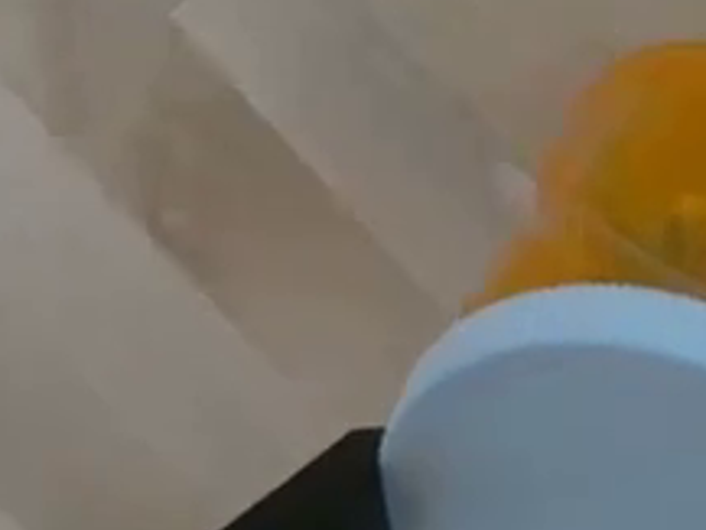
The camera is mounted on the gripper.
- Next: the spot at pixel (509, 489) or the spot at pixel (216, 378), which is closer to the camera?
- The spot at pixel (509, 489)
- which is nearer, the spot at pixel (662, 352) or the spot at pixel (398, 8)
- The spot at pixel (662, 352)
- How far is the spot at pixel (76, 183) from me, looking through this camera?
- 320 millimeters
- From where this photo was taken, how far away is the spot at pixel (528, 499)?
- 87 millimeters
